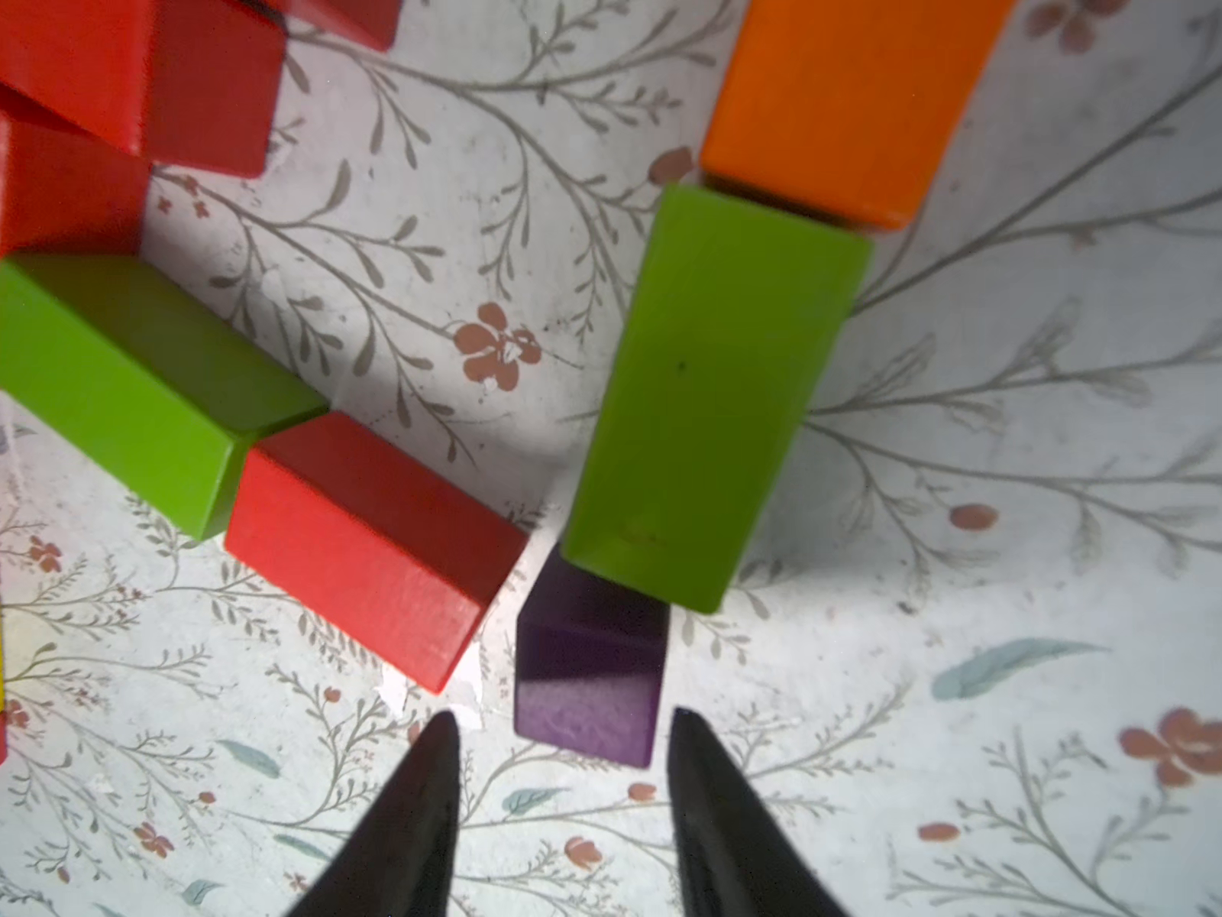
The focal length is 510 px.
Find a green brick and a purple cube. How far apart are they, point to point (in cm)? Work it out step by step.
Green brick: at (749, 275), depth ≈ 7.3 cm
Purple cube: at (591, 628), depth ≈ 9.6 cm
Difference across the image ≈ 5.8 cm
Depth difference = 9.6 - 7.3 = 2.3 cm
Distance = √(difference across the image² + depth difference²) = √(5.8² + 2.3²) = 6.2 cm
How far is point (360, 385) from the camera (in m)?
0.127
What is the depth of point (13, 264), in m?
0.105
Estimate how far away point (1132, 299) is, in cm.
8.7
